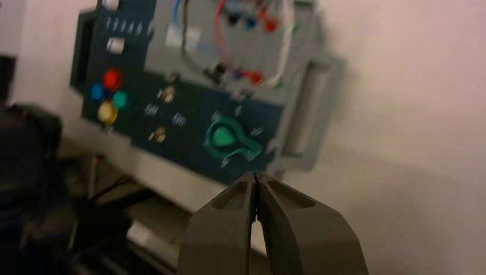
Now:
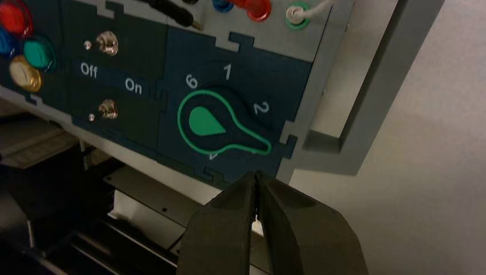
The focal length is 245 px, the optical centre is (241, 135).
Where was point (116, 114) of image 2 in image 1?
[164, 136]
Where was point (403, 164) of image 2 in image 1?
[357, 182]
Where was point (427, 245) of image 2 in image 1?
[382, 249]
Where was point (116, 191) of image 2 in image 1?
[135, 220]
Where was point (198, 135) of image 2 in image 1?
[217, 146]
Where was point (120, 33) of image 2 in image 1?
[177, 88]
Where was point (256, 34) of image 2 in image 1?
[255, 90]
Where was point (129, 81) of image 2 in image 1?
[177, 115]
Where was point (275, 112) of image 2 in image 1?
[265, 134]
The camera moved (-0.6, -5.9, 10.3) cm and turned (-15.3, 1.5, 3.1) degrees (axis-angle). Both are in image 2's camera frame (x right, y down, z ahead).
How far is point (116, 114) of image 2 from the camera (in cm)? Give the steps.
In image 1: (164, 136)
Lens distortion: small
Without the rotation = (164, 136) rotated by (15.3, -1.5, -3.1) degrees = (153, 73)
Parallax in y = 73 - 114 = -41 px
Pixels from centre = 73 - 135 = -62 px
Depth = (focal length × move down - pixels from centre × move ahead) / parallax = (245 × (-5.9) - (-62) × 10.3) / (-41) = (-1445.5 - (-638.6)) / (-41) = -806.9 / (-41) = 19.7 cm
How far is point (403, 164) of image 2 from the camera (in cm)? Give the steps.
In image 1: (357, 182)
Lens distortion: small
Without the rotation = (357, 182) rotated by (15.3, -1.5, -3.1) degrees = (348, 110)
Parallax in x = 348 - 403 = -55 px
Pixels from centre = 348 - 241 = 107 px
Depth = (focal length × move right - pixels from centre × move ahead) / parallax = (245 × (-0.6) - 107 × 10.3) / (-55) = (-147 - 1102.1) / (-55) = -1249.1 / (-55) = 22.7 cm
